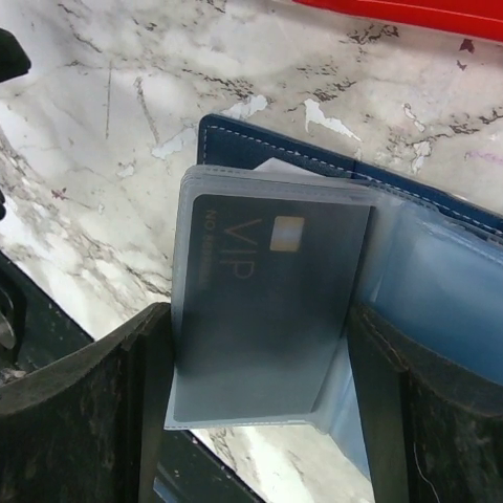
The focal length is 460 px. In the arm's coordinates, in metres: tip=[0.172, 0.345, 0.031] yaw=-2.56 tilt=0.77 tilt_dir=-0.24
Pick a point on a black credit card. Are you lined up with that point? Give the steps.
Black credit card: pixel (270, 283)
Going straight down, the gripper lands at: (262, 311)
Gap right in the image ≈ 0.009 m
Gap up in the image ≈ 0.015 m
Image right, in the arm's axes = (cos(yaw), sin(yaw)) = (cos(-2.56), sin(-2.56)) = (-0.836, -0.549)
Image up, in the arm's axes = (-sin(yaw), cos(yaw)) = (0.549, -0.836)
Move = gap right · image right + gap up · image up = 0.009 · (-0.836, -0.549) + 0.015 · (0.549, -0.836) = (0.001, -0.017) m
New position = tip + move = (0.172, 0.345) + (0.001, -0.017) = (0.173, 0.328) m
Distance to move = √(0.001² + (-0.017)²) = 0.017 m
Lined up (within 0.02 m)? 0.017 < 0.02, so yes
